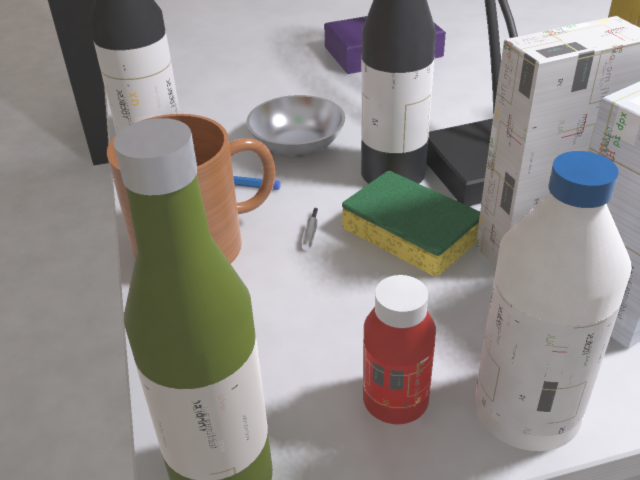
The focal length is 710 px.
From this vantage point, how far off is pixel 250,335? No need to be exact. about 13 in
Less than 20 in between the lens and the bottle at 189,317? yes
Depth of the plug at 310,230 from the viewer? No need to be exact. about 23 in
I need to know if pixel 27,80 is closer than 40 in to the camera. no
